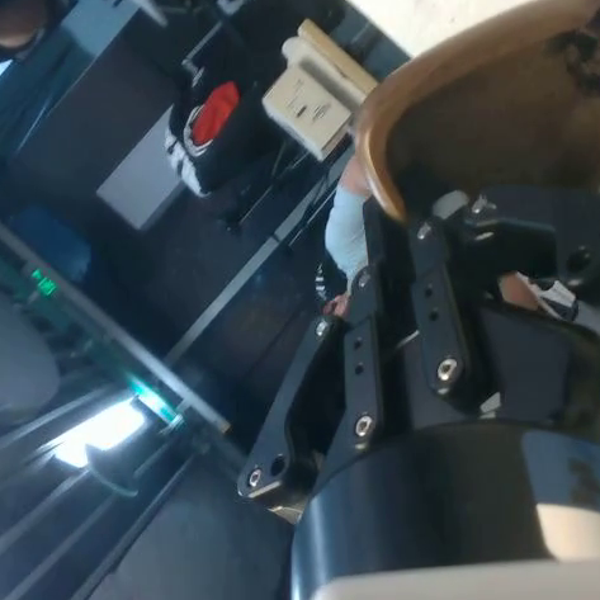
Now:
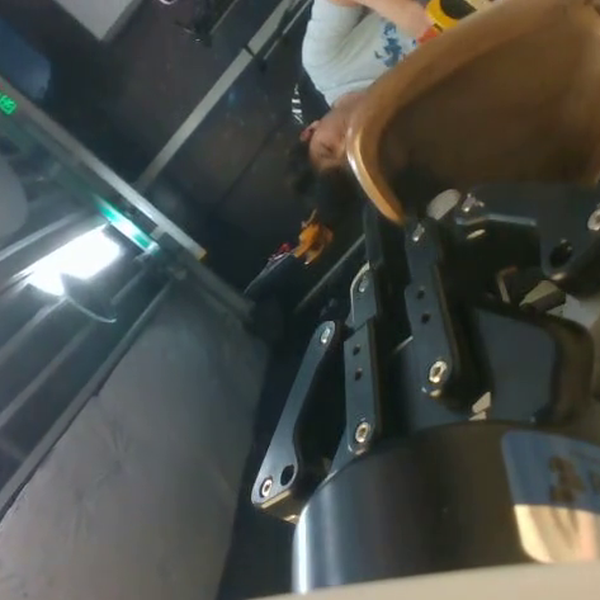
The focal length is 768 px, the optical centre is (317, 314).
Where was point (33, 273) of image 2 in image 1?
[60, 444]
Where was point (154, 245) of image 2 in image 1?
[178, 418]
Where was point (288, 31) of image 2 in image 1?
[312, 220]
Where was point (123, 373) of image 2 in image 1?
[141, 549]
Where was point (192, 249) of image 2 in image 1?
[216, 422]
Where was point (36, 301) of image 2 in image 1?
[59, 472]
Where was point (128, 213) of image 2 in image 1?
[155, 387]
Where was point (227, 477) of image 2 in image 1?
out of view
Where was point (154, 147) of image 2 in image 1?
[183, 325]
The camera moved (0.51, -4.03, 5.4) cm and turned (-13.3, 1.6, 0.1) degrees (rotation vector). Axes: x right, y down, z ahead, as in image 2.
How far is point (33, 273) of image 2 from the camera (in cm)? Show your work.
In image 1: (60, 444)
Lens distortion: small
With the camera's turn undone = (60, 444) rotated by (13.3, -1.6, -0.1) degrees = (39, 265)
Disparity in y = 265 - 273 = -8 px, too small to triangulate
Depth ≈ 345.4 cm
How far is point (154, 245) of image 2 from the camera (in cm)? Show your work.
In image 1: (178, 418)
Lens distortion: small
With the camera's turn undone = (178, 418) rotated by (13.3, -1.6, -0.1) degrees = (156, 239)
Disparity in y = 239 - 245 = -6 px, too small to triangulate
Depth ≈ 455.7 cm
